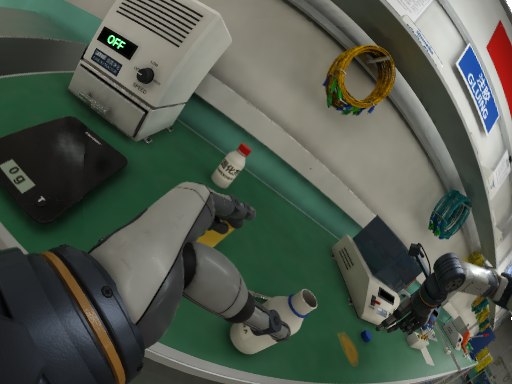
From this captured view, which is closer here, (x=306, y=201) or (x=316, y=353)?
(x=316, y=353)

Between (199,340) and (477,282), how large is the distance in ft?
1.63

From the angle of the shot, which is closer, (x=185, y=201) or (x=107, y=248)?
(x=107, y=248)

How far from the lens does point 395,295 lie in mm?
596

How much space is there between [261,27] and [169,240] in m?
0.79

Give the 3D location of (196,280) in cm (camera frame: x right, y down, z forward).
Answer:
(-2.6, 3.9, 8.9)

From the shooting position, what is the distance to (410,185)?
33.90 inches

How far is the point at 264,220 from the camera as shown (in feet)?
1.93

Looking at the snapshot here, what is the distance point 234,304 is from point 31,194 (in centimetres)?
26.1

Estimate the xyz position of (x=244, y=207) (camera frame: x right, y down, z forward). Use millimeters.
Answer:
(-10, 14, 196)

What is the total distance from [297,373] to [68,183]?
419mm

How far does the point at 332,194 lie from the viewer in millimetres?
815

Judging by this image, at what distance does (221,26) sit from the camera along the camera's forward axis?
0.38 metres

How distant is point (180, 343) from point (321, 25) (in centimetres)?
88.8

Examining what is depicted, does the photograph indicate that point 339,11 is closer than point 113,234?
No

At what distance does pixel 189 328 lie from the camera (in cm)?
21.7

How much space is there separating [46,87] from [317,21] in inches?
32.30

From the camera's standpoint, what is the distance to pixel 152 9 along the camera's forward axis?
310 millimetres

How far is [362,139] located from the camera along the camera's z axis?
0.78 m

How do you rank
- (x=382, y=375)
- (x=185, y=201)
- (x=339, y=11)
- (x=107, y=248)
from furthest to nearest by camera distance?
(x=339, y=11), (x=382, y=375), (x=185, y=201), (x=107, y=248)

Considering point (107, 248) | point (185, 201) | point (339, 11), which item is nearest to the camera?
point (107, 248)

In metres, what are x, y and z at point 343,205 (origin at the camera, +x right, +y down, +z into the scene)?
(0.351, 0.054, 0.836)

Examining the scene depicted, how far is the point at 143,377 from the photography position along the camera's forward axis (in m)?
0.60
